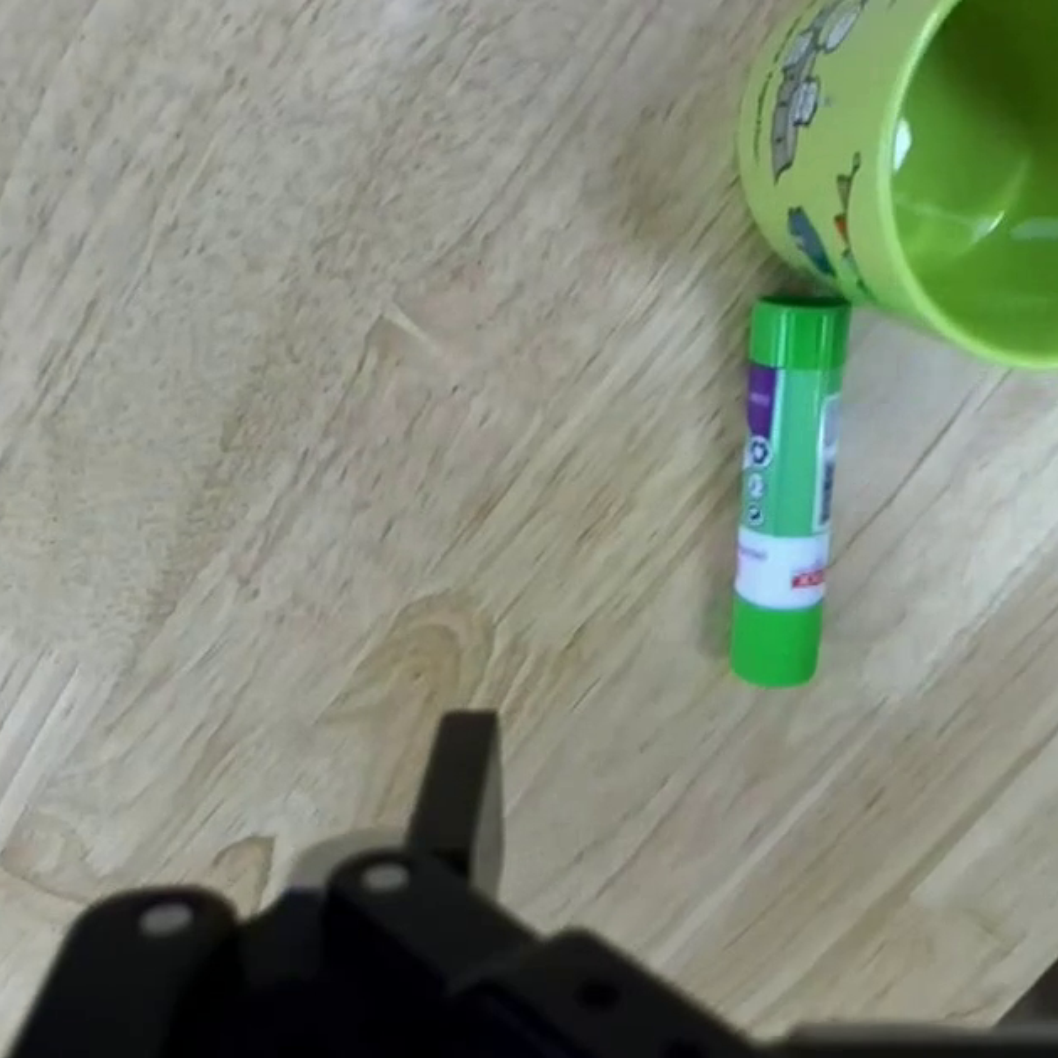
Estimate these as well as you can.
Q1. Can you estimate how wide the glue stick actually is? Tell me briefly.
A1. Around 24 mm, I'd say.

Q2. how long is the glue stick
Tell me briefly.
A2. Roughly 108 mm at its longest.

Q3. How far off is the glue stick from whoever took this picture? Tell me briefly.
A3. Maybe 329 mm.

